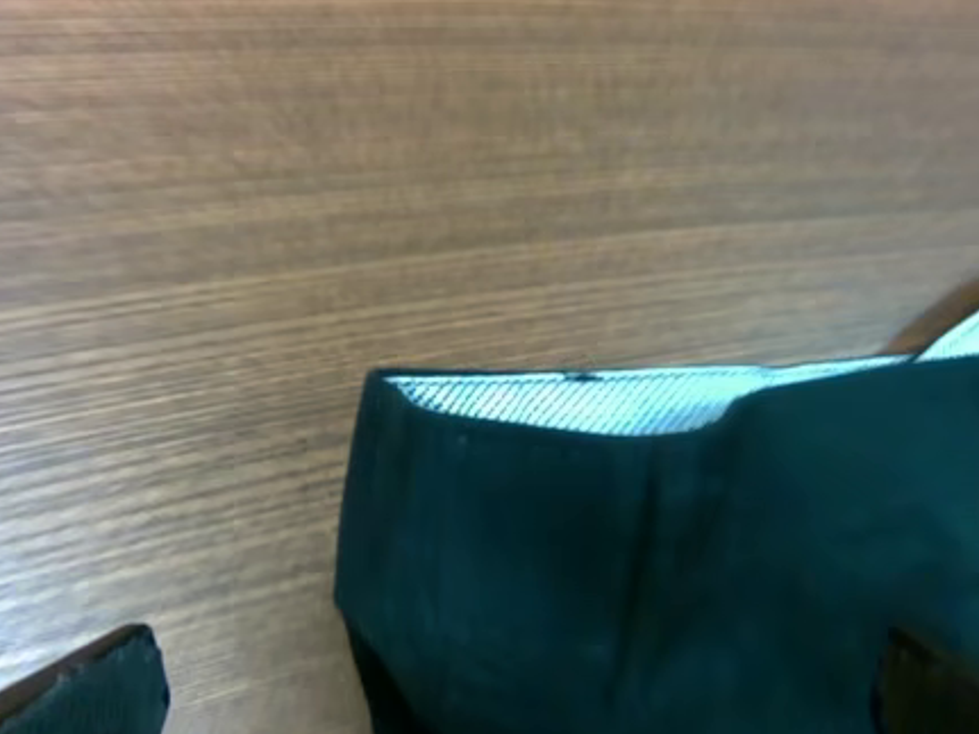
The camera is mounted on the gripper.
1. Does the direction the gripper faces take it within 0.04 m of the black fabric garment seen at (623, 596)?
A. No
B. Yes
A
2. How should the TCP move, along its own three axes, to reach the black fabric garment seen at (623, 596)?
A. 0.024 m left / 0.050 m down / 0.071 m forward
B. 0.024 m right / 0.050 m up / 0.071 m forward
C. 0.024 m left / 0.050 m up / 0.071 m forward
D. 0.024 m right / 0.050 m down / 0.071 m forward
D
